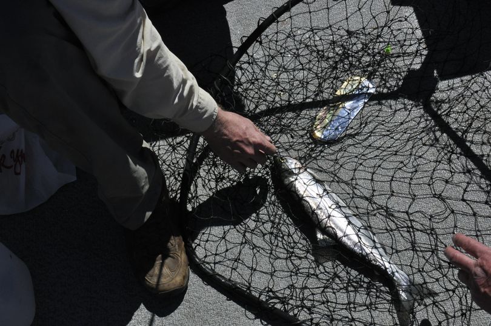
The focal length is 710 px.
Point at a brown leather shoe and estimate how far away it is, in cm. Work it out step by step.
Position in the image: (160, 251)
Opposite edges: (157, 205), (163, 294)
Size in pixels = sqrt((163 - 157)**2 + (294 - 205)**2) = 89 px
Real size ~ 21.8 cm
Distance from the camera = focal length * real size / size in pixels = 710 * 21.8 / 89 = 173.9 cm
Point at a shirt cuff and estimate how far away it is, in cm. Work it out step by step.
Position in the image: (202, 113)
Opposite edges: (191, 131), (211, 96)
Size in pixels = sqrt((211 - 191)**2 + (131 - 96)**2) = 40 px
Real size ~ 8.7 cm
Distance from the camera = focal length * real size / size in pixels = 710 * 8.7 / 40 = 154.4 cm
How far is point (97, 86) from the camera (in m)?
1.457
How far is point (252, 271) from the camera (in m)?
1.777
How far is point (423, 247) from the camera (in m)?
1.769
